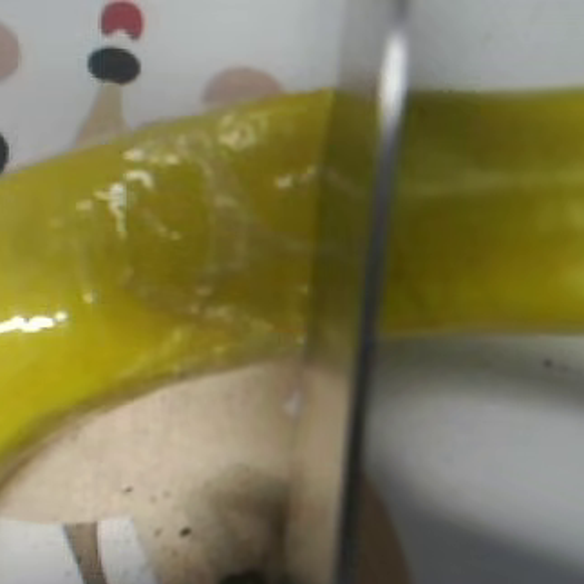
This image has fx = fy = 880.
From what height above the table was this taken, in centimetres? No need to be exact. 14
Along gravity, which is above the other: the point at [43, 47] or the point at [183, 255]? point at [183, 255]
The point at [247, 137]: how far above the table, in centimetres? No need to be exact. 3
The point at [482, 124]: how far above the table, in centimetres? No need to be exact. 3
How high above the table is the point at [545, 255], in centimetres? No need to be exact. 3
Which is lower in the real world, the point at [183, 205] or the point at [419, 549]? point at [419, 549]
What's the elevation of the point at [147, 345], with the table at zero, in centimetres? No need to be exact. 3
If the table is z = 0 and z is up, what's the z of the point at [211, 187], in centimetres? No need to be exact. 3
